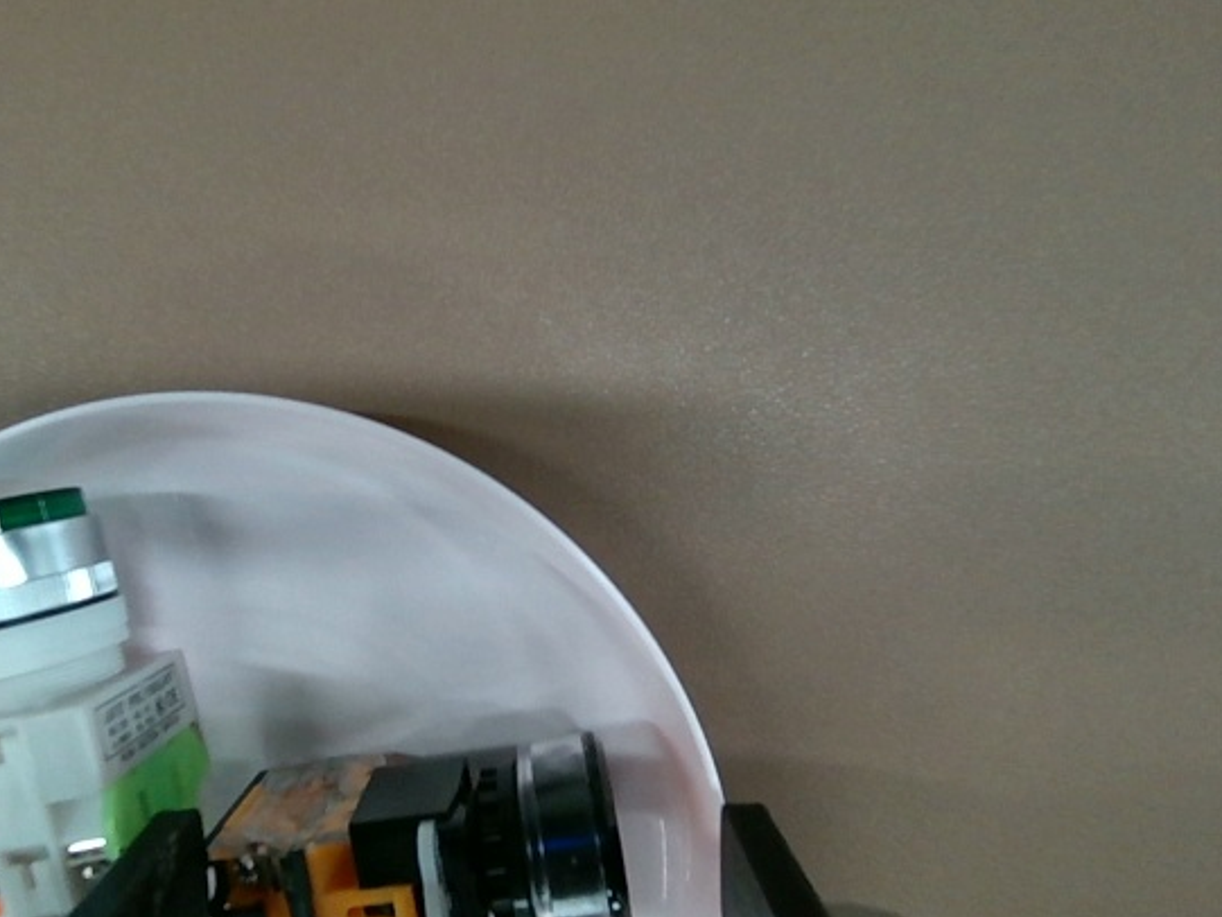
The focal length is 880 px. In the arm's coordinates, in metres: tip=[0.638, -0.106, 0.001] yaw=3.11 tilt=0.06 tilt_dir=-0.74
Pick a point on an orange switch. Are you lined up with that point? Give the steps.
Orange switch: pixel (414, 875)
Where the gripper would land: (462, 823)
Gap right in the picture ~ -0.005 m
Gap up in the picture ~ 0.003 m
Picture right, in the arm's axes = (cos(yaw), sin(yaw)) = (cos(3.11), sin(3.11)) = (-1.000, 0.032)
Picture up, in the arm's axes = (-sin(yaw), cos(yaw)) = (-0.032, -1.000)
Move = gap right * picture right + gap up * picture up = -0.005 * (-1.000, 0.032) + 0.003 * (-0.032, -1.000) = (0.005, -0.003) m
New position = tip + move = (0.638, -0.106) + (0.005, -0.003) = (0.643, -0.109) m
Distance to move = sqrt(0.005**2 + (-0.003)**2) = 0.006 m
Lined up (within 0.02 m)? 0.006 < 0.02, so yes
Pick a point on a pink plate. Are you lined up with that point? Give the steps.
Pink plate: pixel (358, 527)
Where the gripper would land: (462, 823)
Gap right in the picture ~ -0.020 m
Gap up in the picture ~ 0.055 m
Picture right, in the arm's axes = (cos(yaw), sin(yaw)) = (cos(3.11), sin(3.11)) = (-1.000, 0.032)
Picture up, in the arm's axes = (-sin(yaw), cos(yaw)) = (-0.032, -1.000)
Move = gap right * picture right + gap up * picture up = -0.020 * (-1.000, 0.032) + 0.055 * (-0.032, -1.000) = (0.018, -0.056) m
New position = tip + move = (0.638, -0.106) + (0.018, -0.056) = (0.656, -0.162) m
Distance to move = sqrt(0.018**2 + (-0.056)**2) = 0.059 m
Lined up (within 0.02 m)? 0.059 >= 0.02, so no
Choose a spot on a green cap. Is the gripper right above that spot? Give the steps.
Green cap: pixel (12, 516)
Where the gripper would land: (462, 823)
Gap right in the picture ~ -0.072 m
Gap up in the picture ~ 0.060 m
Picture right, in the arm's axes = (cos(yaw), sin(yaw)) = (cos(3.11), sin(3.11)) = (-1.000, 0.032)
Picture up, in the arm's axes = (-sin(yaw), cos(yaw)) = (-0.032, -1.000)
Move = gap right * picture right + gap up * picture up = -0.072 * (-1.000, 0.032) + 0.060 * (-0.032, -1.000) = (0.070, -0.062) m
New position = tip + move = (0.638, -0.106) + (0.070, -0.062) = (0.708, -0.168) m
Distance to move = sqrt(0.070**2 + (-0.062)**2) = 0.094 m
Lined up (within 0.02 m)? 0.094 >= 0.02, so no
